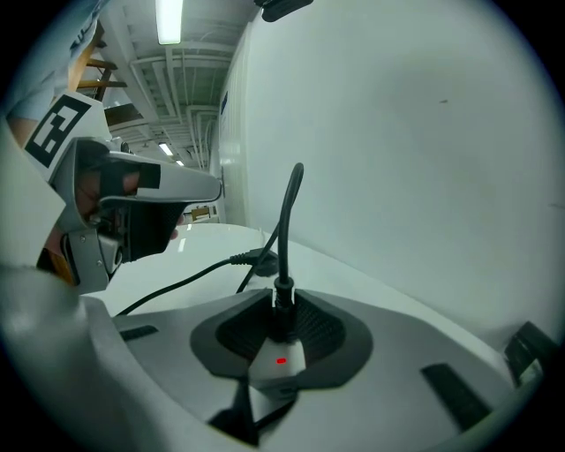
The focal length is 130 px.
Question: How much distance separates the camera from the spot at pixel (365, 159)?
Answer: about 16 centimeters

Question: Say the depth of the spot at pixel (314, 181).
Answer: about 26 centimeters

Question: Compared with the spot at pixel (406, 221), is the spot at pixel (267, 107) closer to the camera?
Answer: no

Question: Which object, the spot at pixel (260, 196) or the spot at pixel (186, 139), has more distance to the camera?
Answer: the spot at pixel (186, 139)

